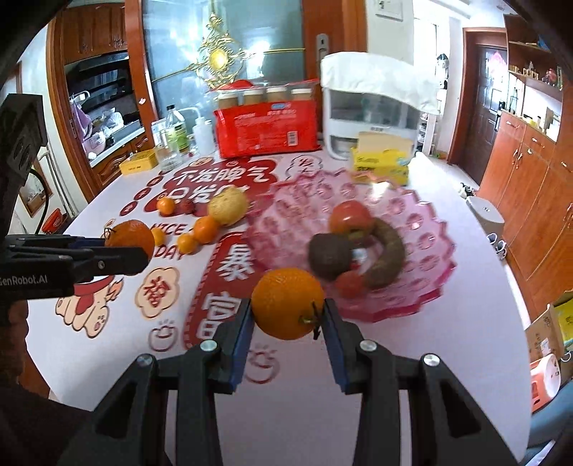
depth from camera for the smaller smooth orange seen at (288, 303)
10.0 centimetres
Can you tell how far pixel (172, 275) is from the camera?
30.3 centimetres
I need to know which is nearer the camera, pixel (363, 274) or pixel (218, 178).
Pixel (363, 274)
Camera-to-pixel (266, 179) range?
48.6 centimetres
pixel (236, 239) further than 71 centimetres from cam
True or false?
False
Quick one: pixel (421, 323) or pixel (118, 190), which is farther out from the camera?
Pixel (118, 190)
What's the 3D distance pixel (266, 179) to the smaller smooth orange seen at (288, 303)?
43.0 centimetres
